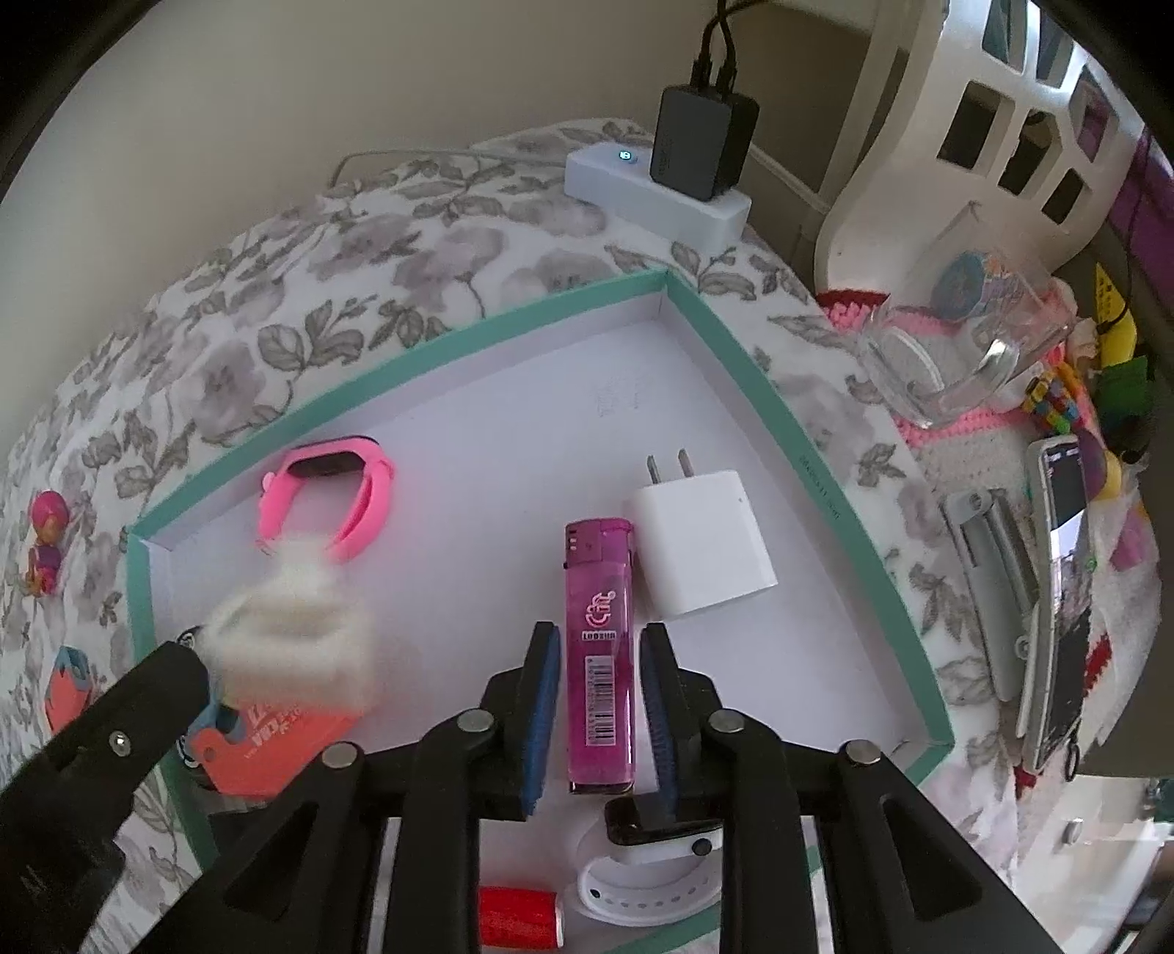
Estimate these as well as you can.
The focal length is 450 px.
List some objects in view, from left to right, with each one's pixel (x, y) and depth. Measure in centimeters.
1. pink fitness band: [368, 513]; 15.2 cm
2. white teal tray: [508, 429]; 18.1 cm
3. purple lighter: [599, 654]; 12.5 cm
4. white power strip: [615, 177]; 21.6 cm
5. white smartwatch: [657, 883]; 12.3 cm
6. white power adapter: [700, 544]; 13.8 cm

